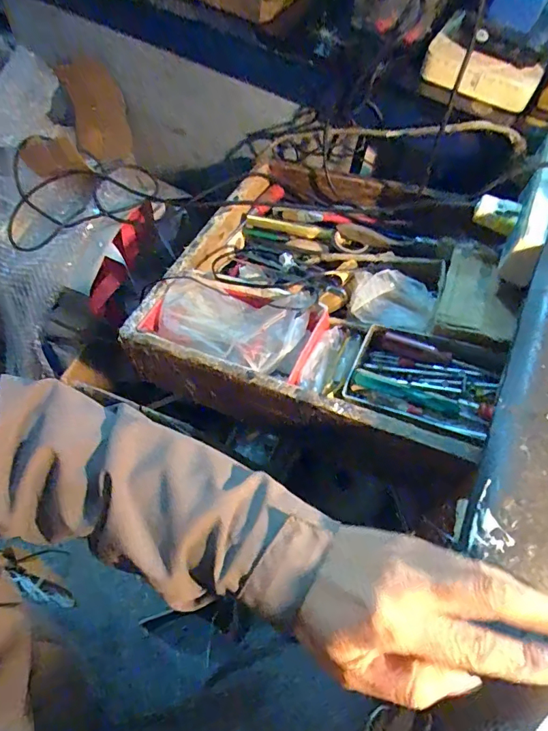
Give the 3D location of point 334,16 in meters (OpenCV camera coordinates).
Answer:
(0.084, -0.488, 0.644)

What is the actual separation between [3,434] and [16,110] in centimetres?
72.2

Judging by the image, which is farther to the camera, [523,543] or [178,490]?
[523,543]

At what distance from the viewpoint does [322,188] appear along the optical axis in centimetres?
71.2

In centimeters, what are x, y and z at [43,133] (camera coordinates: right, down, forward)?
(-40.3, -40.6, 80.5)

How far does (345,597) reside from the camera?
0.24 meters

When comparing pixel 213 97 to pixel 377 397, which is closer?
pixel 377 397

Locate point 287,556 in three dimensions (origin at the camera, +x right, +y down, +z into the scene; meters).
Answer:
(0.007, 0.108, 0.259)

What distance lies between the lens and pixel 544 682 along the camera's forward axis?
0.673ft

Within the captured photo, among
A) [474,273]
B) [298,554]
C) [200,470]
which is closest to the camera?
[298,554]

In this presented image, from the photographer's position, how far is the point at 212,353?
1.793 feet

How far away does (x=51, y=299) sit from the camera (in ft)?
2.68

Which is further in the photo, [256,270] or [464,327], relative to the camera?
[256,270]

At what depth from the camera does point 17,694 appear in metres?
0.38

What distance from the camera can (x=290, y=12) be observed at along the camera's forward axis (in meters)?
0.63

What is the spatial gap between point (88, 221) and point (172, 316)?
0.31 m

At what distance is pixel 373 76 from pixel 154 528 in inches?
24.73

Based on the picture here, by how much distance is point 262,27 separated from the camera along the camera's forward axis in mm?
625

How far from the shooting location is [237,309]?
1.921 ft

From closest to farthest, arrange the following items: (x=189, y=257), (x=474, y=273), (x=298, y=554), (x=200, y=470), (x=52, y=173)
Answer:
1. (x=298, y=554)
2. (x=200, y=470)
3. (x=474, y=273)
4. (x=189, y=257)
5. (x=52, y=173)

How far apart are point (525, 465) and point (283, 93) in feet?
2.11

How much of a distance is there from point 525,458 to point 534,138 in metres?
0.49

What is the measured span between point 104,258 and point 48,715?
1.967 ft
